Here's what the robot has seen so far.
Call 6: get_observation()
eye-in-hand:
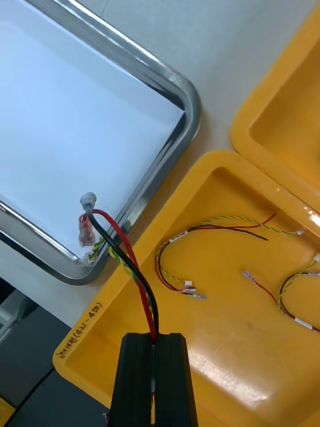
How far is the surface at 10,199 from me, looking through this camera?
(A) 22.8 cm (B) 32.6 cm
B
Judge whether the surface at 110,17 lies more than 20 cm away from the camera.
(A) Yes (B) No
A
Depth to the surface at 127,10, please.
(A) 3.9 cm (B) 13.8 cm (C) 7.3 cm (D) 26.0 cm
D
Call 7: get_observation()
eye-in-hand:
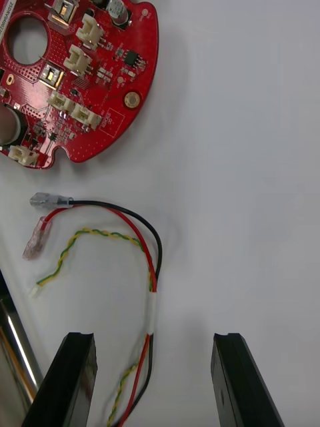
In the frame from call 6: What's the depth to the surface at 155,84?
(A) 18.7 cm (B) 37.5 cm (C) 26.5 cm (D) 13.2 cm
C
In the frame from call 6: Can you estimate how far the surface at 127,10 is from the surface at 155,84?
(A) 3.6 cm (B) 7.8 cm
B
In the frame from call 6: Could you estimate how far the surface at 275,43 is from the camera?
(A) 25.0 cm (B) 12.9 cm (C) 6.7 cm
A
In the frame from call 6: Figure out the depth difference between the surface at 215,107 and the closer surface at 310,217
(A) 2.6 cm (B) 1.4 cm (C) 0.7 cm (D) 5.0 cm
D
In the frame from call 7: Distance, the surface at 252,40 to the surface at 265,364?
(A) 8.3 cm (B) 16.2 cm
B
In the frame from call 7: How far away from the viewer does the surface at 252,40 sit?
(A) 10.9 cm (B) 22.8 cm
A
